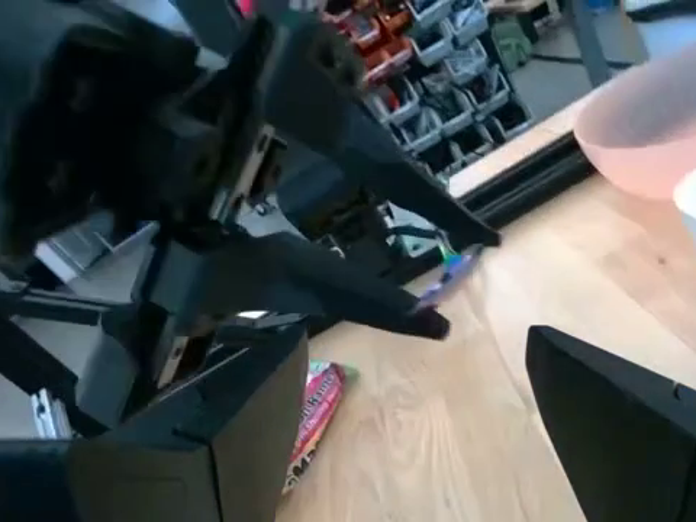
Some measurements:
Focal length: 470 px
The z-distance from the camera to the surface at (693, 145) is 11.0 in.
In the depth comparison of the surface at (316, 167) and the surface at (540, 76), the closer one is the surface at (316, 167).
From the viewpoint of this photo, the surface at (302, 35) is 4.6 in away.
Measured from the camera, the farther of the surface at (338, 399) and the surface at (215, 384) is the surface at (338, 399).
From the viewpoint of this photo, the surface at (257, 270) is 5.5 in away.
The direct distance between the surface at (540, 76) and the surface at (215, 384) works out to 141.2 in.
